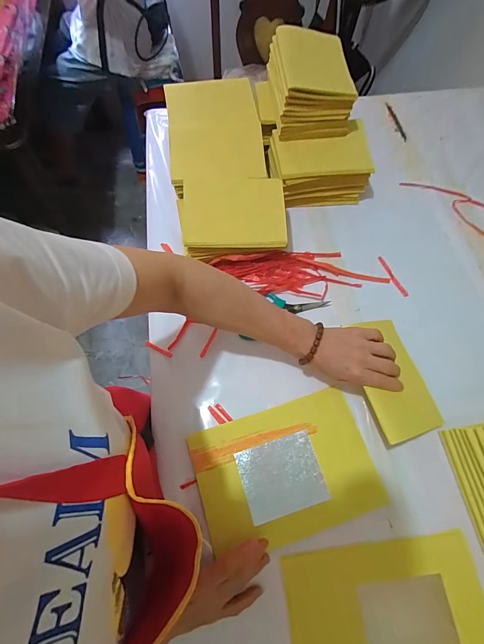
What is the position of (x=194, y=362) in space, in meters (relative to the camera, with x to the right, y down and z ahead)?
(-0.072, 0.062, 0.478)

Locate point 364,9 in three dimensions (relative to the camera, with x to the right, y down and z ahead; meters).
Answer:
(0.521, -1.335, 1.346)

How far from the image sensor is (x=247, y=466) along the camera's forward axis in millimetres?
422

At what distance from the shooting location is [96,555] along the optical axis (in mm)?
187

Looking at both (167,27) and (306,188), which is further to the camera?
(167,27)

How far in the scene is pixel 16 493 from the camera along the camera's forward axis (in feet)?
0.520

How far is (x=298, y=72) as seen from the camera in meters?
0.605

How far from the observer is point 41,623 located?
156 millimetres

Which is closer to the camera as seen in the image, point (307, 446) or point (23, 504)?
point (23, 504)

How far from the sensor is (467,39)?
147.5cm

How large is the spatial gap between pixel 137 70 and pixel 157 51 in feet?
0.422

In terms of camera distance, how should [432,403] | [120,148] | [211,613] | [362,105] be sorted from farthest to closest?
1. [120,148]
2. [362,105]
3. [432,403]
4. [211,613]

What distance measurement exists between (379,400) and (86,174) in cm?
209.7

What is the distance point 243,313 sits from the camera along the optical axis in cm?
37.3

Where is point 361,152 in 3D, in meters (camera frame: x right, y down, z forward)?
(0.208, -0.295, 0.550)

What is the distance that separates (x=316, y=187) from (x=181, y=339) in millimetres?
358

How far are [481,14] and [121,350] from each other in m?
2.168

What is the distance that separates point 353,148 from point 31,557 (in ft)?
2.145

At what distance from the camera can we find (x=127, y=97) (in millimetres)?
1388

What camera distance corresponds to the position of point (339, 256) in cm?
55.7

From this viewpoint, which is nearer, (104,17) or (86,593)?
(86,593)

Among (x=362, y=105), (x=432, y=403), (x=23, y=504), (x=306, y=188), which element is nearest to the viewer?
(x=23, y=504)

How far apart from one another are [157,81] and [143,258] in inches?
58.20
